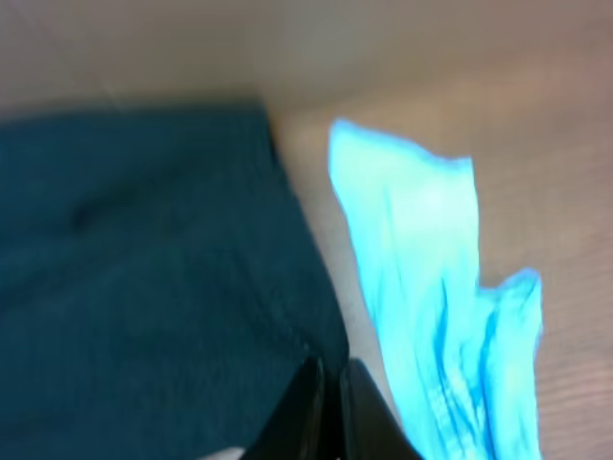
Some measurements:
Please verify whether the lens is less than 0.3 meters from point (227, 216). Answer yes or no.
no
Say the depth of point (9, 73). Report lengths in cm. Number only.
38.4
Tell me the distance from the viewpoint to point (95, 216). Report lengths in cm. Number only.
50.7
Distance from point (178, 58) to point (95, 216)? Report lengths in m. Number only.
0.219
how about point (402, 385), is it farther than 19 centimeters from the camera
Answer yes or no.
yes
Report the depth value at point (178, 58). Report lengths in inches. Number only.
16.3
